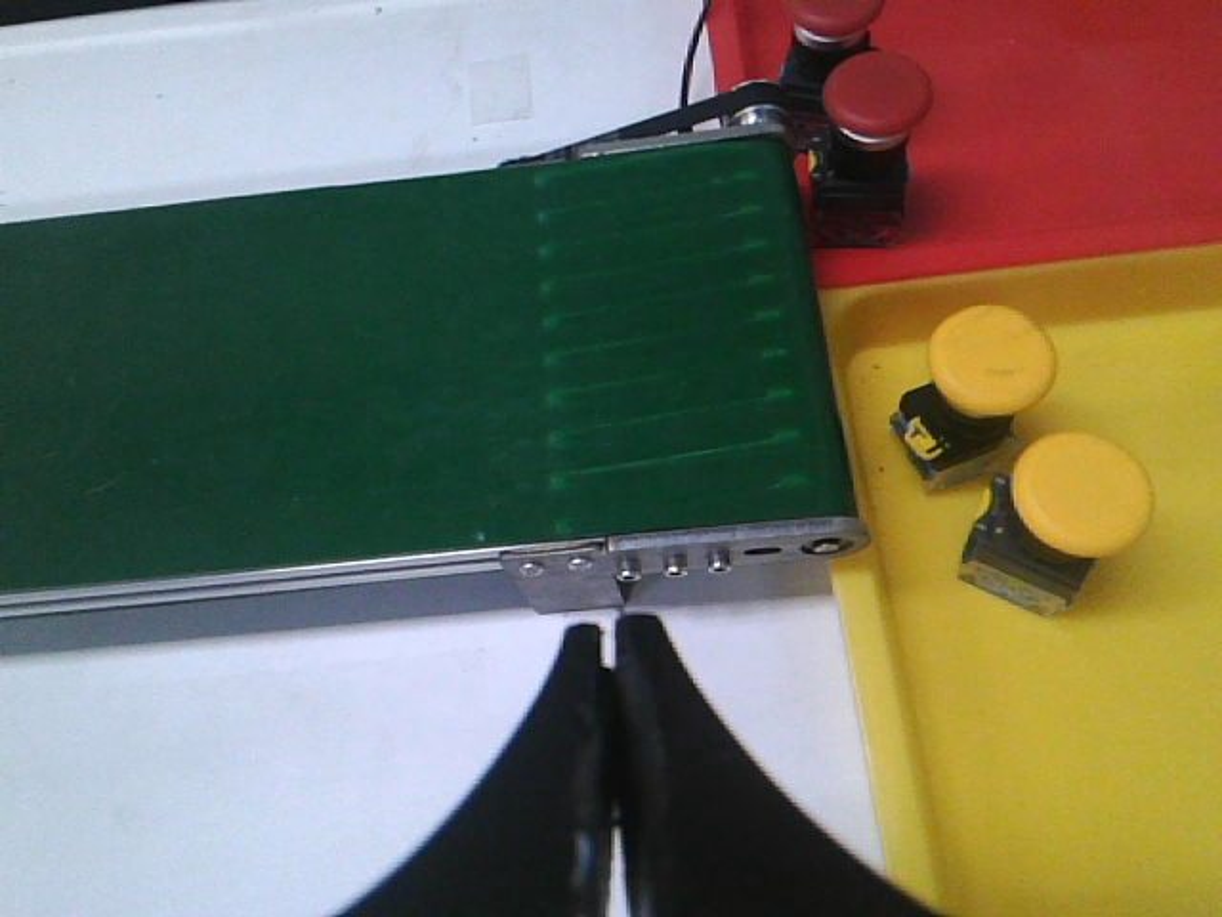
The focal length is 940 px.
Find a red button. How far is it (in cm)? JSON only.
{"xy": [881, 94], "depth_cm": 33.3}
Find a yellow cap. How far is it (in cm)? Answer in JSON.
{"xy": [1083, 495], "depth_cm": 27.0}
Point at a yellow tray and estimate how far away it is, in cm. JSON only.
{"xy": [1045, 749], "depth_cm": 31.2}
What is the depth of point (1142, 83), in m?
0.416
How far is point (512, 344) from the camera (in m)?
0.320
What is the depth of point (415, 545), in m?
0.294
